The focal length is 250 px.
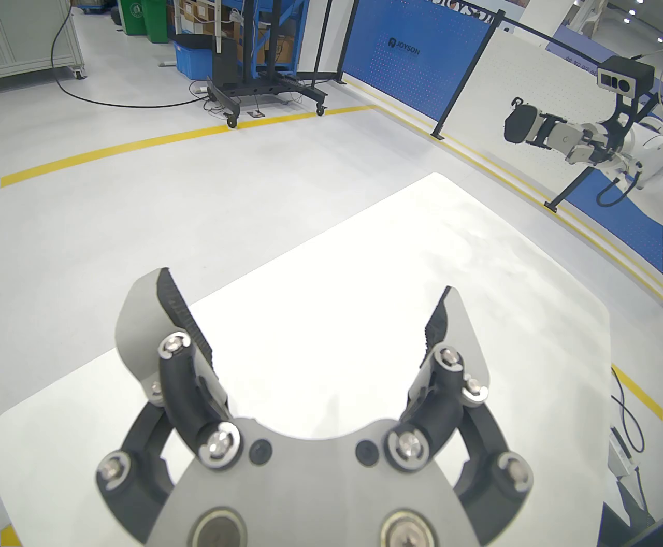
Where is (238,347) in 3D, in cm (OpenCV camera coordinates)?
(-9.3, 8.2, 29.2)

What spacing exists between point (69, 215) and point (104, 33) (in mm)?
3557

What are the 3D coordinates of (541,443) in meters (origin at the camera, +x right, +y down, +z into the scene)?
(0.319, 0.236, 0.324)

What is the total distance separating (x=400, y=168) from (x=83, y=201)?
7.027 ft

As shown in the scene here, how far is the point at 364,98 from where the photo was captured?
121.18 inches

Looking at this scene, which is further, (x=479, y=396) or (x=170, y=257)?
(x=170, y=257)

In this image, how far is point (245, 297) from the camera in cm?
33.4

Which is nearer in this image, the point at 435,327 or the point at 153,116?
the point at 435,327

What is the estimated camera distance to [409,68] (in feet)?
8.73

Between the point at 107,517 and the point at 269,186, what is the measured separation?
5.019 feet

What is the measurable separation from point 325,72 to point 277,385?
153.59 inches

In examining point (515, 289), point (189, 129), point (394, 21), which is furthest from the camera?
point (394, 21)

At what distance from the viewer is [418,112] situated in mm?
2856

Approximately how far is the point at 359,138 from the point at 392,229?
212.3cm

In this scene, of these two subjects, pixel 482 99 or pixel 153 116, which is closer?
pixel 153 116

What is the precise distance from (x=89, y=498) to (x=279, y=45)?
10.991ft

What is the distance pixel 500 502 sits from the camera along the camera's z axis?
0.06m

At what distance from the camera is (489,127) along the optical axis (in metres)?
2.50

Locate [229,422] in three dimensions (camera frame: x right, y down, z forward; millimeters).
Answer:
(-22, 37, 63)

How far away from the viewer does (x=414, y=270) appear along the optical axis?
462 millimetres

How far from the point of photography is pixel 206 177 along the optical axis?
1421mm

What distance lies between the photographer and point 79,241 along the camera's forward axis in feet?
3.27

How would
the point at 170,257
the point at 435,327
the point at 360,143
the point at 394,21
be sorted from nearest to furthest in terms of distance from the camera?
the point at 435,327, the point at 170,257, the point at 360,143, the point at 394,21
